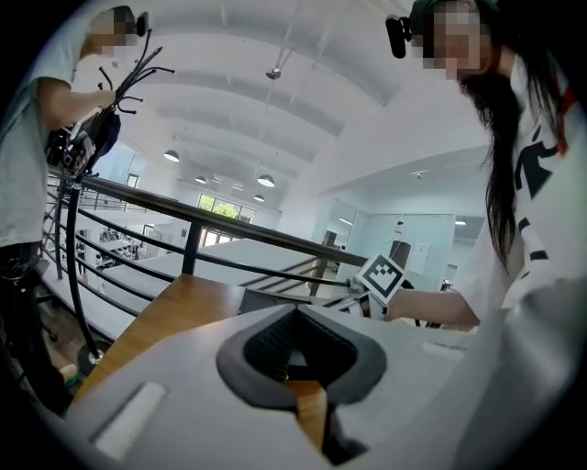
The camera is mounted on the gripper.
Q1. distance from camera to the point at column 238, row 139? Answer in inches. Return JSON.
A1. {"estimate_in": 128.6}

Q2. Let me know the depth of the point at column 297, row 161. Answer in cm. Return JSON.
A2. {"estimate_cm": 386.6}

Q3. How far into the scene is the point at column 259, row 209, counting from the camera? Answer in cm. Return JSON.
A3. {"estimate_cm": 537.4}

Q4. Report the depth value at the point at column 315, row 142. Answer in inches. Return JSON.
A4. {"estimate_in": 121.9}

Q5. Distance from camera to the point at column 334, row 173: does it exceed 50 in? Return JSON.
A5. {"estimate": true}

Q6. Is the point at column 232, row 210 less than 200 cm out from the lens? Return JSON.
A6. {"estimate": false}

